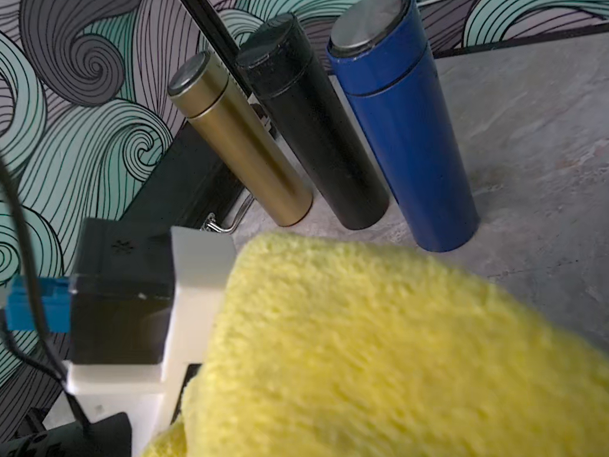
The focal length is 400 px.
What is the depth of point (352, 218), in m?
0.47
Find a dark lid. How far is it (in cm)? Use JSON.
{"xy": [277, 53], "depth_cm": 32.7}
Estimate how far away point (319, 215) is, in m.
0.54
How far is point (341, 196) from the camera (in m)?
0.45
